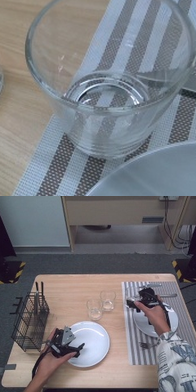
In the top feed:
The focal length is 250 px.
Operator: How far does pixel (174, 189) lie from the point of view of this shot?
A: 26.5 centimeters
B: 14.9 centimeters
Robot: B
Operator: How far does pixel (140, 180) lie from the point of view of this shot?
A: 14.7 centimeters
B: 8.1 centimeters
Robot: A
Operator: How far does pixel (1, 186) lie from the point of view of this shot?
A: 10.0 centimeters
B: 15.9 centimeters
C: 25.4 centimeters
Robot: B
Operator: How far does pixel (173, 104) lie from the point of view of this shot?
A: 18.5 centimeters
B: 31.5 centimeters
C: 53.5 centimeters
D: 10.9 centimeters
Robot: A
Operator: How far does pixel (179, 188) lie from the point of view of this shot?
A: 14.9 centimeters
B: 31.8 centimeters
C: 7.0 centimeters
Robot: A
